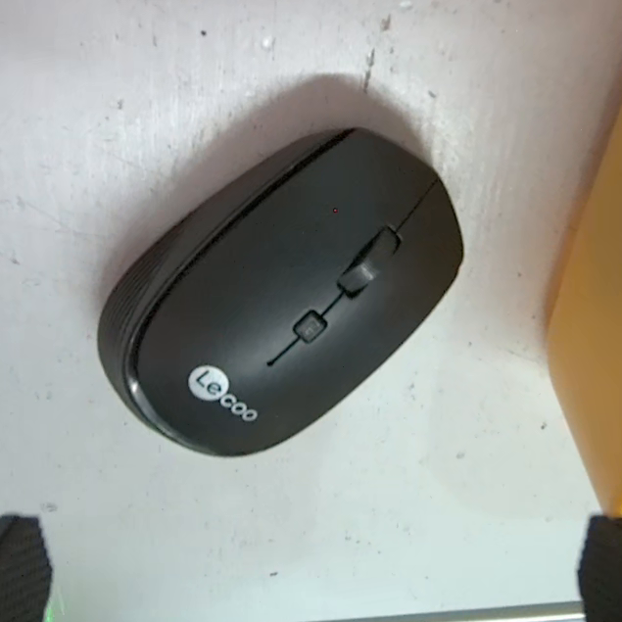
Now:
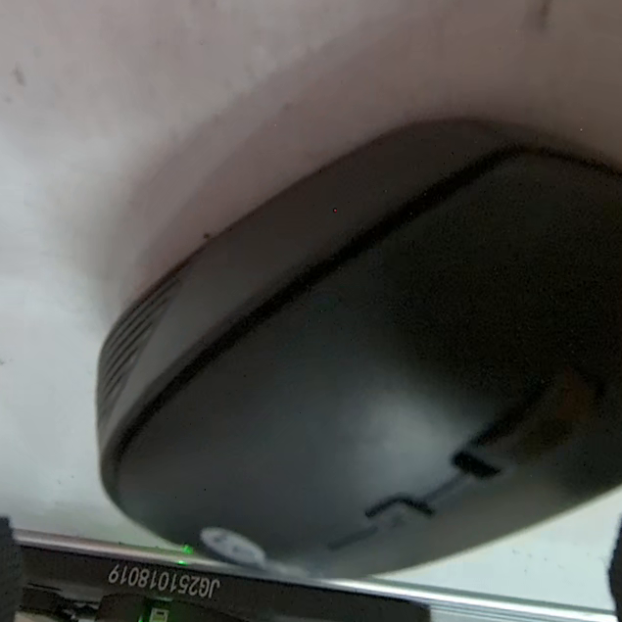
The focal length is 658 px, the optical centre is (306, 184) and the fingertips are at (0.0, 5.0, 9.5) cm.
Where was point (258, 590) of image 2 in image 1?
out of view
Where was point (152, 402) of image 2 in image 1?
[180, 275]
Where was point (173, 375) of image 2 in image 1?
[196, 252]
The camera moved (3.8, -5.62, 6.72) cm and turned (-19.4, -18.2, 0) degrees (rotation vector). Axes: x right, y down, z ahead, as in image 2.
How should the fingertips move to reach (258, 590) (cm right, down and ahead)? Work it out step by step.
Same point in image 1: out of view, so can't triangulate
Depth ≈ 23.2 cm
Right of the camera ≈ -1.7 cm
Down from the camera ≈ 13.4 cm
Offset = (right, down, depth) − fingertips = (-1.7, 13.4, 23.2) − (0.0, 5.0, 9.5) = (-1.7, 8.4, 13.7) cm
Is that point where the fingertips would close? no
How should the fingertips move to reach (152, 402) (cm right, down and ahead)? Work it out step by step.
Same point in image 1: (180, 275)
Lens distortion: small
With the camera's turn undone = (180, 275) rotated by (19.4, 18.2, 0) degrees = (393, 48)
Shift in y = 48 − 402 = -354 px
Pixels from centre = 48 − 184 = -136 px
Depth = (focal length × move down − pixels from centre × move ahead) ÷ shift = (658 × (-5.62) − (-136) × 6.72) ÷ (-354) = (-3697.96 − (-913.92)) ÷ (-354) = -2784.04 ÷ (-354) = 7.9 cm
Right of the camera ≈ -1.9 cm
Down from the camera ≈ 2.4 cm
Offset = (right, down, depth) − fingertips = (-1.9, 2.4, 7.9) − (0.0, 5.0, 9.5) = (-1.9, -2.6, -1.6) cm
Is that point where the fingertips would close? no
